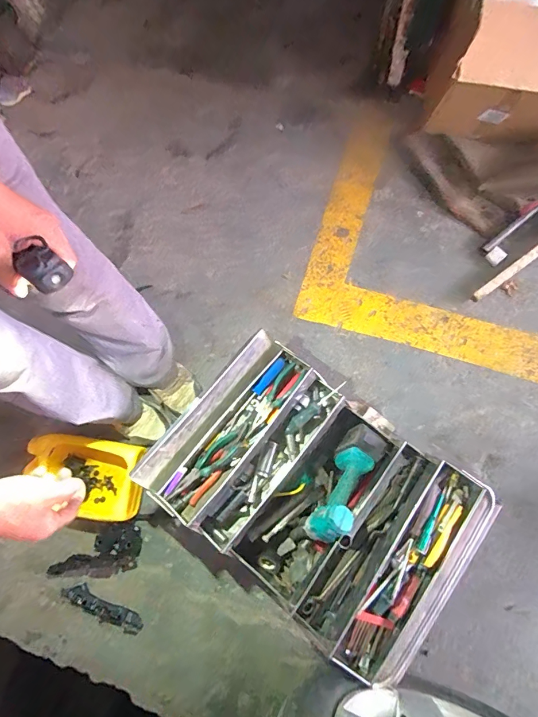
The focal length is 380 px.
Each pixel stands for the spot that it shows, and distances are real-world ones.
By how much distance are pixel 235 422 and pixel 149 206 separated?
808 mm

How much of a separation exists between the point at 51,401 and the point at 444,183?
1200mm

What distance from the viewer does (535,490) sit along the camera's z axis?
35.43 inches

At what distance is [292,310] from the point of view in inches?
42.98

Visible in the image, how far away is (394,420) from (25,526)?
0.805 meters

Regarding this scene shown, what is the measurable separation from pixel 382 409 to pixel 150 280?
0.758m

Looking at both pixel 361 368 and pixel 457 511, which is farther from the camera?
pixel 361 368

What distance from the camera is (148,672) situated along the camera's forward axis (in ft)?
2.659

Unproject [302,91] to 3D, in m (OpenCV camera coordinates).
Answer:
(0.119, -0.936, 1.377)

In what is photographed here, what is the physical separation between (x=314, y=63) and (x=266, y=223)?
2.288 feet

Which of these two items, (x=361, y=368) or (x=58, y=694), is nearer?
(x=361, y=368)

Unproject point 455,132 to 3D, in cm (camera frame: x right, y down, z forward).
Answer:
(57.4, -69.2, 119.7)

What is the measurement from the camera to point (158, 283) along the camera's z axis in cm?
114.3

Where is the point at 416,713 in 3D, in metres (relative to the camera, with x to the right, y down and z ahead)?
(0.262, 0.630, 0.652)

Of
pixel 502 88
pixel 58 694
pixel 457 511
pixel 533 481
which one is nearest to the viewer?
pixel 457 511

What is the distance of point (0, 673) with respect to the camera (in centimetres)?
111.1

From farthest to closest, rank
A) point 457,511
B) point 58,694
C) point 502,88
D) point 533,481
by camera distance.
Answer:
point 58,694 > point 502,88 > point 533,481 > point 457,511

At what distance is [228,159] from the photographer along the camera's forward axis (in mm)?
1278

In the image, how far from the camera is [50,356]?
0.694 metres

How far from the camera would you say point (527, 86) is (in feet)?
3.182

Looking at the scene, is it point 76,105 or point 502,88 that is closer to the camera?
point 502,88

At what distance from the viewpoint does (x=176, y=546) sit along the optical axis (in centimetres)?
91.0

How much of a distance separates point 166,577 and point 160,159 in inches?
49.64
